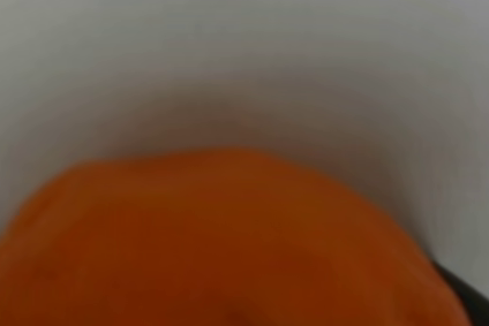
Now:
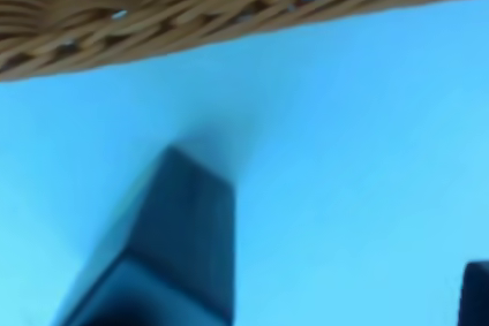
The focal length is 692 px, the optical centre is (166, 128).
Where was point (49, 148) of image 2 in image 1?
out of view
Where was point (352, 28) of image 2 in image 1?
out of view
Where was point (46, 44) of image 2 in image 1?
out of view
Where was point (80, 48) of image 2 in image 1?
out of view
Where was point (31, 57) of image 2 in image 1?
out of view
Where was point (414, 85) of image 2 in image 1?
out of view
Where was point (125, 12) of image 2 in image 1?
out of view
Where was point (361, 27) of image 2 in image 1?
out of view
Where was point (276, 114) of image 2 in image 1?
out of view
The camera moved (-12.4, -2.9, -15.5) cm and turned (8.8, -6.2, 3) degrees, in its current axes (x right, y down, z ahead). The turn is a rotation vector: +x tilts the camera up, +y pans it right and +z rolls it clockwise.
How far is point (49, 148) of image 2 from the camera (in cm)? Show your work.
Same point in image 1: out of view, so can't triangulate
Depth ~ 27.4 cm
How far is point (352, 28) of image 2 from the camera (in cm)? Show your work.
Same point in image 1: out of view, so can't triangulate
Depth ~ 25.6 cm
